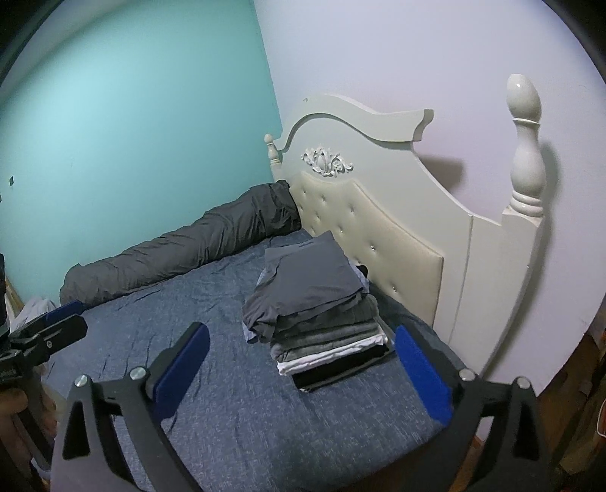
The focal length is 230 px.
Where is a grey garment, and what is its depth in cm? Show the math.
Location: (314, 279)
Opposite edges: (242, 307), (348, 262)
Span in pixels = √((348 - 242)² + (307 - 262)²) = 115 px
Real span ≈ 22.9 cm
Distance from the camera = focal length × real span / span in pixels = 230 × 22.9 / 115 = 45.8 cm
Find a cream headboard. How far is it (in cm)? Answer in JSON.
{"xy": [457, 267], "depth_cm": 40.5}
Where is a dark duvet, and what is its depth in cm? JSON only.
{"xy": [242, 429], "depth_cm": 41.4}
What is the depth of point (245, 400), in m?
0.494
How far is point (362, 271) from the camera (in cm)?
48.6
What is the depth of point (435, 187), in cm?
38.9
